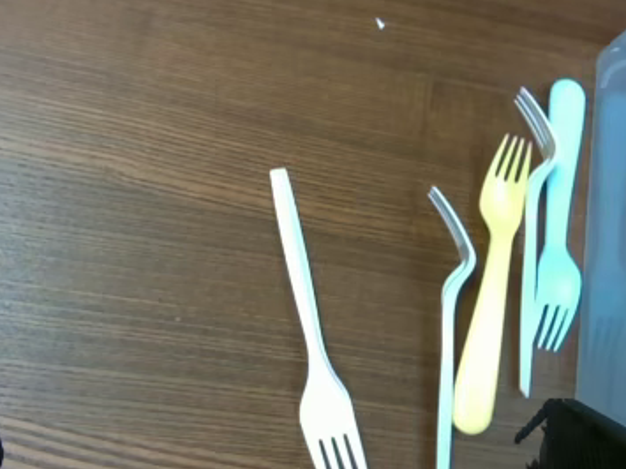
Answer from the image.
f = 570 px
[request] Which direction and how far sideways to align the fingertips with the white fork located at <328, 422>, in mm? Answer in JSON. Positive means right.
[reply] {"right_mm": 28}
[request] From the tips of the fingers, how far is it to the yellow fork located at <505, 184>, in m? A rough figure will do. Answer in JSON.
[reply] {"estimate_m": 0.26}
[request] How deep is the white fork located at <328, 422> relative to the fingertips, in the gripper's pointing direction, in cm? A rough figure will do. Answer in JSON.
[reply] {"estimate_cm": 14}
